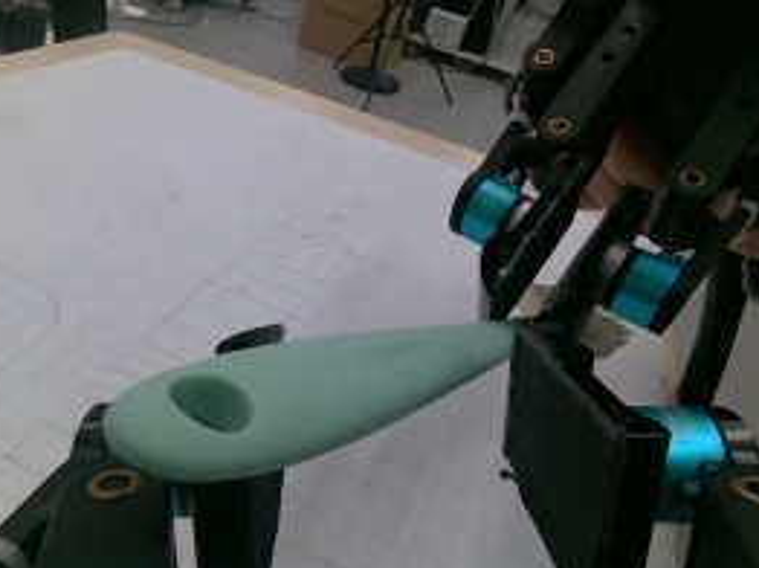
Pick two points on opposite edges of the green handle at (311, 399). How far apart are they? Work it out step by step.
True size ≈ 1.4 cm
Edge pixels: (300, 344), (323, 452)
Size in pixels = √((323 - 300)² + (452 - 344)²) = 110 px
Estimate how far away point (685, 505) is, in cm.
7.7
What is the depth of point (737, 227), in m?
0.13
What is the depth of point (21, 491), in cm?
21.2
